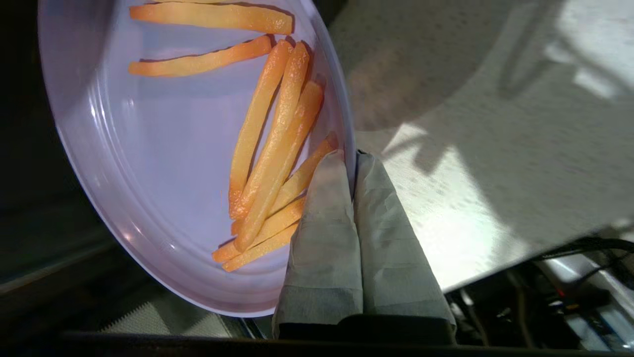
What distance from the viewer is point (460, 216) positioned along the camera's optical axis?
0.227 metres

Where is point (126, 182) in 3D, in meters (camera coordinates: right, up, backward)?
(-0.121, -0.002, -0.200)

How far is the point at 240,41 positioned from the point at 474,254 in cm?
20.8

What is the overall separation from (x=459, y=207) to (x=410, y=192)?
3.6 cm

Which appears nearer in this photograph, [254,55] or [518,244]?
[254,55]

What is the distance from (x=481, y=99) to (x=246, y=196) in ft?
0.507

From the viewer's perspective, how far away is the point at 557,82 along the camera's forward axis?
17.6 centimetres

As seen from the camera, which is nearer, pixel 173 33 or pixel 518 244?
pixel 173 33

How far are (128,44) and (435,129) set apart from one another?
198mm

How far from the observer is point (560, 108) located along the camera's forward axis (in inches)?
7.02

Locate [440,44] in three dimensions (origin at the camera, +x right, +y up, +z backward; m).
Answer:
(0.078, 0.085, -0.202)

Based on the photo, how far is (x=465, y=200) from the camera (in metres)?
0.222

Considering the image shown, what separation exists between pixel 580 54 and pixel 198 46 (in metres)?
0.203

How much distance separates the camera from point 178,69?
175 mm

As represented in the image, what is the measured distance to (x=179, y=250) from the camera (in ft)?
0.638

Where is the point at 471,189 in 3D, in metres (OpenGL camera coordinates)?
(0.105, -0.007, -0.217)

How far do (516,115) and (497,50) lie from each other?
1.58 inches

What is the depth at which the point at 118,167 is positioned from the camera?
199 mm

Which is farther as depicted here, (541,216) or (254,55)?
(541,216)

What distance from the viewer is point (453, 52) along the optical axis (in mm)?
200

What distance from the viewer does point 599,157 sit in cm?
17.5
